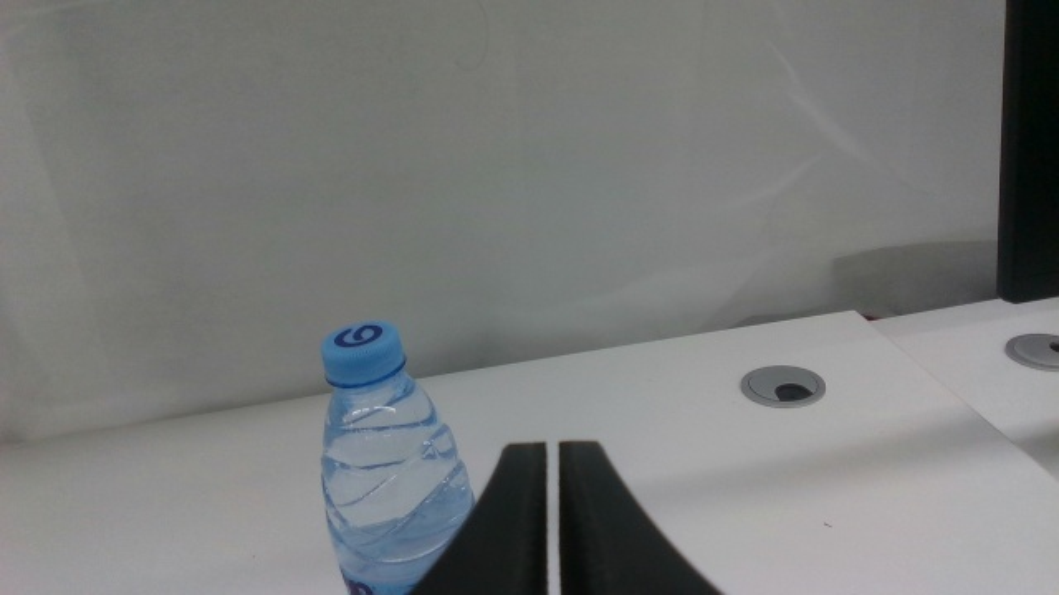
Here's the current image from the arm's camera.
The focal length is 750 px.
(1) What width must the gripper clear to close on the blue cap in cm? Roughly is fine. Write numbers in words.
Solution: three centimetres
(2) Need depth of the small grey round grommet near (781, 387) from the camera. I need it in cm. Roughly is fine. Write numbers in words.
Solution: fifty-three centimetres
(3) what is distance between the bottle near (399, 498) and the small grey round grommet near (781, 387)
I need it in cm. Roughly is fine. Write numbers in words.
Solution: thirty-three centimetres
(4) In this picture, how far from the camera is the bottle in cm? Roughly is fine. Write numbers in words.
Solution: twenty-nine centimetres
